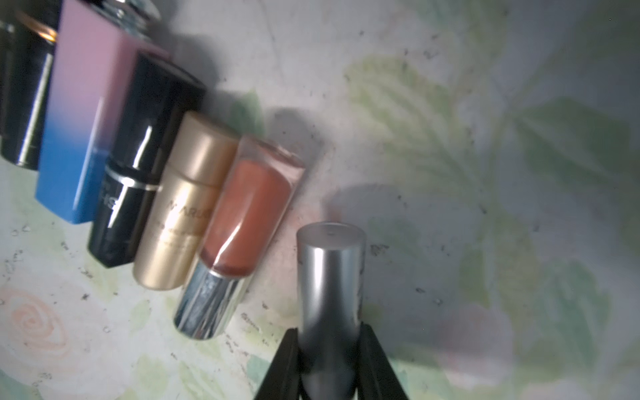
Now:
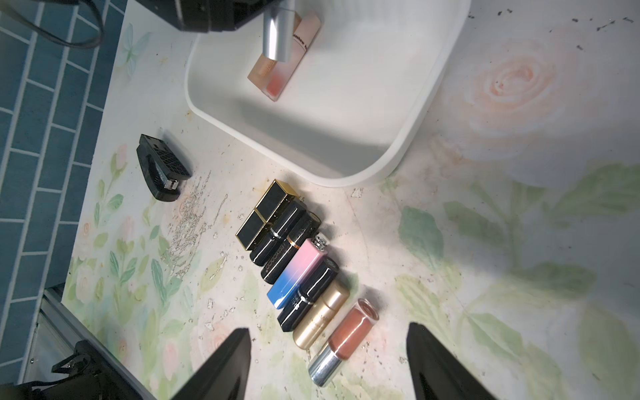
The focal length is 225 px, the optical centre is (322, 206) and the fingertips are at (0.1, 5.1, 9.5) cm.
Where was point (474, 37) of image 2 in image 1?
out of view
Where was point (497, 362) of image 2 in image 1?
[568, 200]
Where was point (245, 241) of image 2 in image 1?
out of view
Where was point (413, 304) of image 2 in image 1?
[393, 127]
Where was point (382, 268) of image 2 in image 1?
[311, 57]
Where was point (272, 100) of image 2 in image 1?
out of view
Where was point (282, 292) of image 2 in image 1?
[69, 180]
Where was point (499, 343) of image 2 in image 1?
[578, 158]
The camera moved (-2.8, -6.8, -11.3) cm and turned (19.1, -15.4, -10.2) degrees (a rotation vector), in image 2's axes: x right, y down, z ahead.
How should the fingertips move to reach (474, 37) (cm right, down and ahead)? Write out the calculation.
In image 1: out of view, so can't triangulate
Depth by eye ≈ 18.8 cm
Right of the camera ≈ 12.6 cm
Down from the camera ≈ -13.2 cm
From the fingertips = (right, down, depth) − fingertips = (12.6, -13.2, 18.8) − (0.1, 5.1, 9.5) = (12.5, -18.3, 9.3) cm
Would the fingertips close on that exact spot? no
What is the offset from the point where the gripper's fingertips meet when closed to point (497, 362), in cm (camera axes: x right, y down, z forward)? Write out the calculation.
In image 1: (568, 200)
Lens distortion: small
Without the rotation = (568, 200) rotated by (-19.1, 15.4, 10.2) degrees = (797, 378)
Shift in x = 797 − 497 = 300 px
Pixels from centre = 797 − 322 = 475 px
Depth = (focal length × move right − pixels from centre × move ahead) / shift = (225 × (-2.8) − 475 × (-11.3)) / 300 = (-630 − (-5367.5)) / 300 = 4737.5 / 300 = 15.8 cm
Right of the camera ≈ 12.3 cm
Down from the camera ≈ 10.2 cm
From the fingertips = (right, down, depth) − fingertips = (12.3, 10.2, 15.8) − (0.1, 5.1, 9.5) = (12.2, 5.1, 6.3) cm
Would the fingertips close on that exact spot? no
